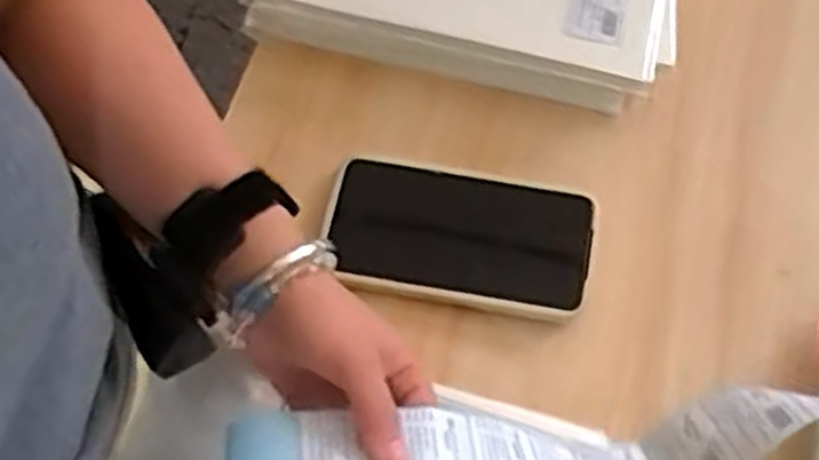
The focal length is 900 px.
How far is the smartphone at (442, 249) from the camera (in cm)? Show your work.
Edge pixels: (326, 216), (591, 263)
Actual size parallel to the image plane ≈ 16.5 cm
Size in pixels = √((591 - 326)² + (263 - 216)²) = 269 px
Depth = focal length · actual size / size in pixels = 900 · 16.5 / 269 = 55.2 cm
